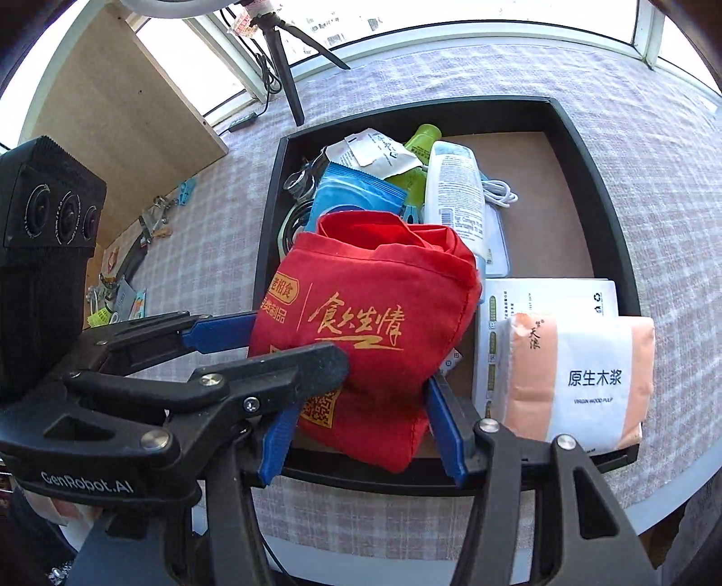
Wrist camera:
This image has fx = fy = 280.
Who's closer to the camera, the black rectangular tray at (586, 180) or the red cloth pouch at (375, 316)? The red cloth pouch
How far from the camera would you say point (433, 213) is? 6.9 inches
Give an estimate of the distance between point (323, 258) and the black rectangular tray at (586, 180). 9.0 inches
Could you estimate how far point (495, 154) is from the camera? 9.1 inches
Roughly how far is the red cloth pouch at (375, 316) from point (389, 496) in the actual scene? 7.3 inches
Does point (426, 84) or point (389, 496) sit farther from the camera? Point (426, 84)
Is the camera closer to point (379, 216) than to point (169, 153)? Yes
